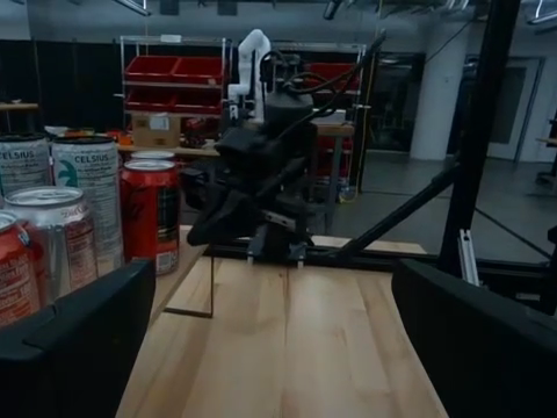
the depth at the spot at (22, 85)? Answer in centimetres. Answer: 395.6
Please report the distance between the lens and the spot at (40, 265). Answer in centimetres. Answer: 24.8
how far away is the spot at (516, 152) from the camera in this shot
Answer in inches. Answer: 226.8
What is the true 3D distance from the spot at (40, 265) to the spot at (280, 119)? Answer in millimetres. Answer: 302
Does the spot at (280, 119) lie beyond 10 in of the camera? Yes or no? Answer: Yes
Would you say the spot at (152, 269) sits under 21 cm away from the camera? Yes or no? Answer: Yes
